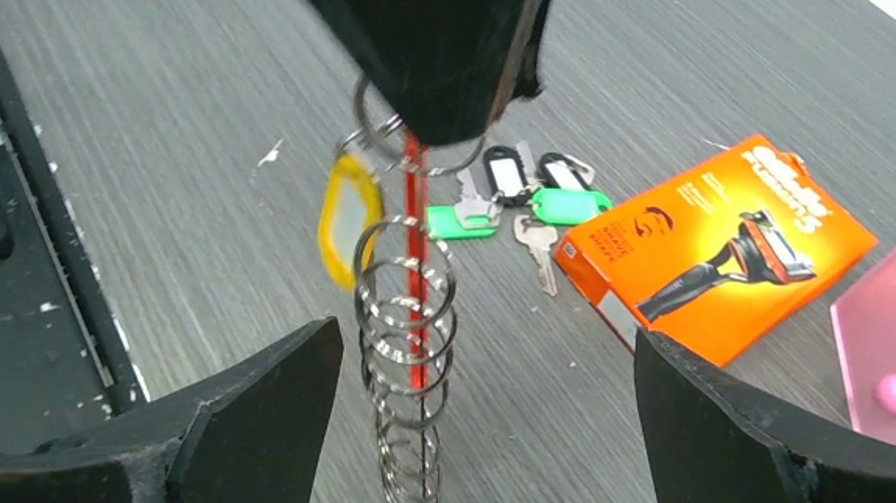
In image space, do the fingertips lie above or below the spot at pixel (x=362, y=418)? Above.
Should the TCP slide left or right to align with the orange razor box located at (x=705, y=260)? Right.
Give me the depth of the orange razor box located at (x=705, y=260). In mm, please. 323 millimeters.
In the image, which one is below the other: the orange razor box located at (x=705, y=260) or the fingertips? The fingertips.
